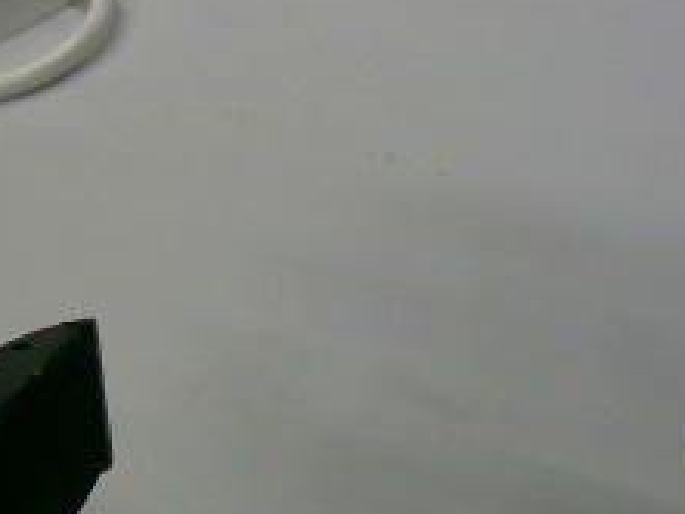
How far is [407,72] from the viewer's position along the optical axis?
0.204 meters

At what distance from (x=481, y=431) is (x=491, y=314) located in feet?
0.092

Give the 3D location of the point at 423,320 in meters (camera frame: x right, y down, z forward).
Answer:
(0.018, 0.014, 0.148)

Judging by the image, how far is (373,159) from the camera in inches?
7.15

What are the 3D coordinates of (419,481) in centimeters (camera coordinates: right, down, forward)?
(1.5, 4.2, 12.5)

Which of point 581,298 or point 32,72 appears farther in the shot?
point 32,72

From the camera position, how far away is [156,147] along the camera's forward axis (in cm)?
19.3

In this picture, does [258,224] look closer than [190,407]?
No

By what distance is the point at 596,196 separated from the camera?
0.543 ft

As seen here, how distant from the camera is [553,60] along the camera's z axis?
201 mm

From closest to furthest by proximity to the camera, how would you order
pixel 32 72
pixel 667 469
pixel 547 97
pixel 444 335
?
pixel 667 469 < pixel 444 335 < pixel 547 97 < pixel 32 72

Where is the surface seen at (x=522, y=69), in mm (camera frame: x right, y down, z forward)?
(52, -54, 200)

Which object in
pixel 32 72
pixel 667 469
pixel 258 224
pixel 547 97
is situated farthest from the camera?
pixel 32 72

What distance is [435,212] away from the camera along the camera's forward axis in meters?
0.168

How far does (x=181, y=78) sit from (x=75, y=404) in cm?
15.0

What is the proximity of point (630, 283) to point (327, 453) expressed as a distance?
76 millimetres

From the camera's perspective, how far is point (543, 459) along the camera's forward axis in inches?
4.92

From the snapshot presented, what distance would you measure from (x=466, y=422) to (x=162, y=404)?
0.063 m

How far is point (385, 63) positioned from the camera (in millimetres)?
208

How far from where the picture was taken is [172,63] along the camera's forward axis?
21.9 centimetres

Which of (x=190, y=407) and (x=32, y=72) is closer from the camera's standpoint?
(x=190, y=407)

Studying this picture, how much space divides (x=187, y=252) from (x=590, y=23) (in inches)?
5.58

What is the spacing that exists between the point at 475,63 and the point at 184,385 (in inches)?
5.04
